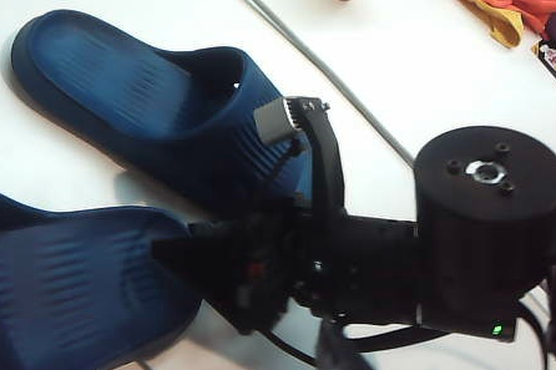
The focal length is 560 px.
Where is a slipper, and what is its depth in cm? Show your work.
Location: (170, 112)
Opposite edges: (32, 20), (301, 173)
Size in the image = sqrt((301 - 32)^2 + (173 - 20)^2) = 309 px
Actual size ≈ 22.7 cm
Distance from the camera = focal length * actual size / size in the image = 560 * 22.7 / 309 = 41.1 cm
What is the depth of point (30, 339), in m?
0.299
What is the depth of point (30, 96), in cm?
39.7
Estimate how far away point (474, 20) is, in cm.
81.7
